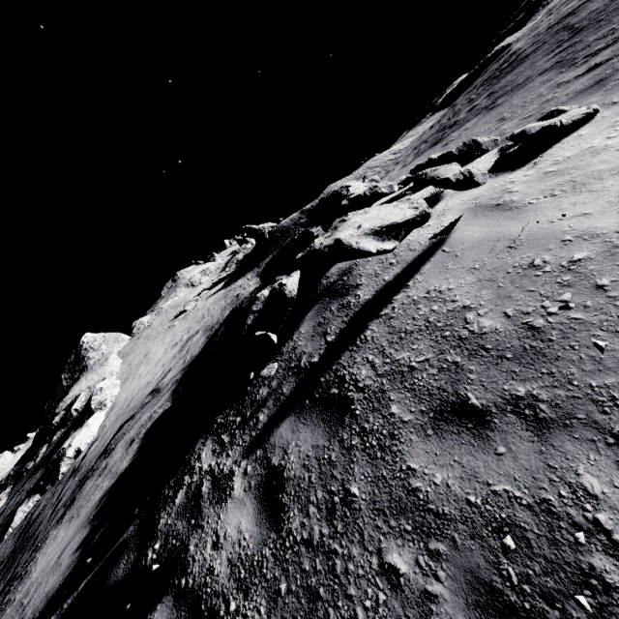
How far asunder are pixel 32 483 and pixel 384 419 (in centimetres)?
3309

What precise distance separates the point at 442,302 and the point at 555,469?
1.76 meters

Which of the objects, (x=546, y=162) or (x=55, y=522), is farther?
(x=55, y=522)

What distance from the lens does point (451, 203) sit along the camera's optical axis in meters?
4.86

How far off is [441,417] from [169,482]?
12.5 feet

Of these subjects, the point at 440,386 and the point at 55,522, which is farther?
the point at 55,522

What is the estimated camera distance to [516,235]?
314cm

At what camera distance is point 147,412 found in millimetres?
10891

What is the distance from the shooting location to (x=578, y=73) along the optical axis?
6.35m

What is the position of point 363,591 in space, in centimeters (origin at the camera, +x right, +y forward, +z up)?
(35, 201, -183)

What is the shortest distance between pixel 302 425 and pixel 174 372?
59.0 ft

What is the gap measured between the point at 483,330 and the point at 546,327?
45cm

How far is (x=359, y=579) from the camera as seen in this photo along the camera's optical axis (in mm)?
2066

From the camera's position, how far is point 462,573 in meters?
1.73

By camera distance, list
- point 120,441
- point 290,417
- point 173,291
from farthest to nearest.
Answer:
point 173,291 > point 120,441 > point 290,417

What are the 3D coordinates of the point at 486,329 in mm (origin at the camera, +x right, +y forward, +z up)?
(1504, 2637, -169)

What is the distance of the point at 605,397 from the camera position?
1.79 meters

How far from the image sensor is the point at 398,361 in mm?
3086

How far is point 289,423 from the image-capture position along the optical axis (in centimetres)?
365

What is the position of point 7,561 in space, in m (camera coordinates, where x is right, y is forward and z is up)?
(-14.68, 15.03, -12.24)

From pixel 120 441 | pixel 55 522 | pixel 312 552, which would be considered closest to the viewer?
pixel 312 552

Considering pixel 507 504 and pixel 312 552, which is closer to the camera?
pixel 507 504

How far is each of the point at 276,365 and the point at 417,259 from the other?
2.67 metres
